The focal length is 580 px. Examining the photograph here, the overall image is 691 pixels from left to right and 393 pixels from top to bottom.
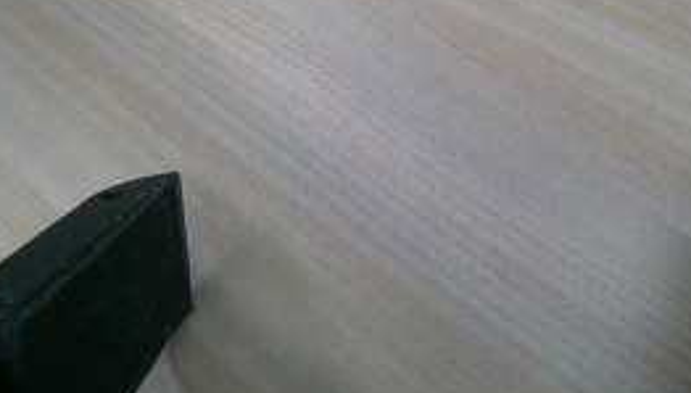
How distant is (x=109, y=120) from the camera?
11.7 centimetres

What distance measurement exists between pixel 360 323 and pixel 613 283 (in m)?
0.044

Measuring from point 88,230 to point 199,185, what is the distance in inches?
1.64

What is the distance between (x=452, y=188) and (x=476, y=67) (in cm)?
2.8

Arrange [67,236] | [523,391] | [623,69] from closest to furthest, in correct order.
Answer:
[67,236]
[523,391]
[623,69]

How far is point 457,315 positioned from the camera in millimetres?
96

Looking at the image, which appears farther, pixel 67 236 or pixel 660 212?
pixel 660 212

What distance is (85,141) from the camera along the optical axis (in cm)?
11.5

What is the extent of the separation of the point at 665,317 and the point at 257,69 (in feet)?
0.293

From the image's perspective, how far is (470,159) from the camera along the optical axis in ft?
0.350

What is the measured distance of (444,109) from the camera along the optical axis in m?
0.111

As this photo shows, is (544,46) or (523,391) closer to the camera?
(523,391)

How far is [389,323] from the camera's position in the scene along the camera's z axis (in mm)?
97

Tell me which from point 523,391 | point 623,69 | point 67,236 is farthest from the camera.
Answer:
point 623,69

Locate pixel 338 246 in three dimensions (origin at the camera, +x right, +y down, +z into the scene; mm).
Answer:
(-1, 9, 102)

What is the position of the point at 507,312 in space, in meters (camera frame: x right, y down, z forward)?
(0.027, 0.019, 0.095)

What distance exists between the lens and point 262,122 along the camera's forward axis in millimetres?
114

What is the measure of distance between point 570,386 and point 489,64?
6.3 centimetres

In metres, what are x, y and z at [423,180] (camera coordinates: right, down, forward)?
(0.015, -0.003, 0.106)

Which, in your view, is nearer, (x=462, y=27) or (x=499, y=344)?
(x=499, y=344)

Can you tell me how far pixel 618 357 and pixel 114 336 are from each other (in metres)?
0.074

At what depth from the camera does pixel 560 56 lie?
11.4cm

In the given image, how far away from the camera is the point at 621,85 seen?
0.110 metres
